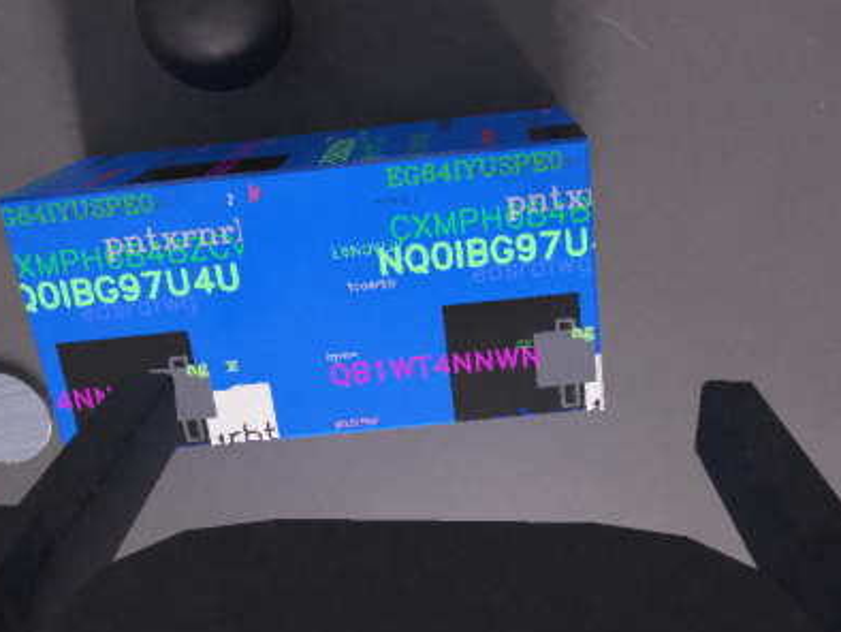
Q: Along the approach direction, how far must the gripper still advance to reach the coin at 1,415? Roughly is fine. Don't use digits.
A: Six centimetres
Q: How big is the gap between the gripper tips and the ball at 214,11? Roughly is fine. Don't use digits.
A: Eight centimetres
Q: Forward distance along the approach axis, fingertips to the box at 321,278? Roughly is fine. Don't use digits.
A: Two centimetres
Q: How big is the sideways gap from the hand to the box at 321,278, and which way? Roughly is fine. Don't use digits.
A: Left: two centimetres
